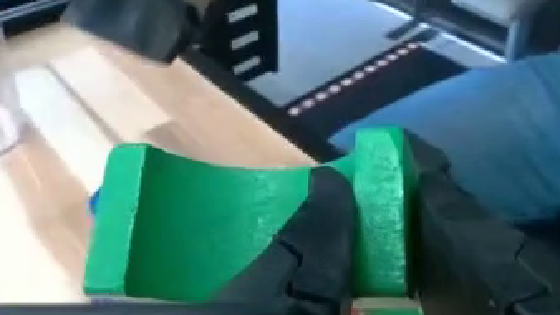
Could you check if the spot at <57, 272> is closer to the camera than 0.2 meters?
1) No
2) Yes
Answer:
1
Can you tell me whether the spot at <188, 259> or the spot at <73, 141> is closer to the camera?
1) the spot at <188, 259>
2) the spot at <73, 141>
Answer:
1
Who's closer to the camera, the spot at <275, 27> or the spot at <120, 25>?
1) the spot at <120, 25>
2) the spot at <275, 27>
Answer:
1
